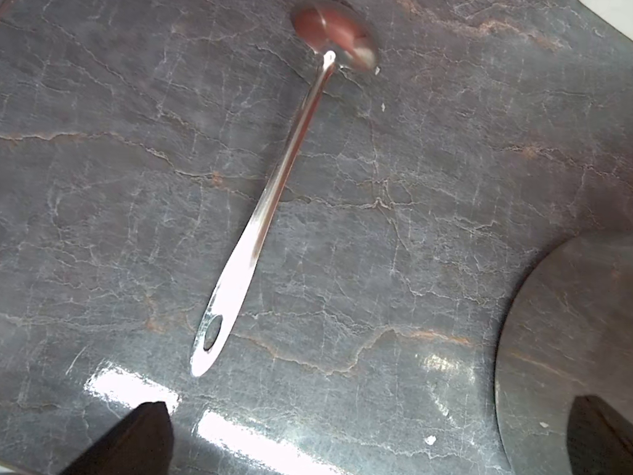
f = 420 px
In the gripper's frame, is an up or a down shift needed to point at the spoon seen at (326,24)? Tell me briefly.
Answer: Move up.
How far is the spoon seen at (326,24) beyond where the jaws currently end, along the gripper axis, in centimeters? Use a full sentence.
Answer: The gripper's remaining advance to be level with the spoon seen at (326,24) is 25.6 cm.
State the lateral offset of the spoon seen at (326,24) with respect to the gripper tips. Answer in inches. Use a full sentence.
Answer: The lateral offset of the spoon seen at (326,24) from the gripper fingertips is 1.2 in to the left.
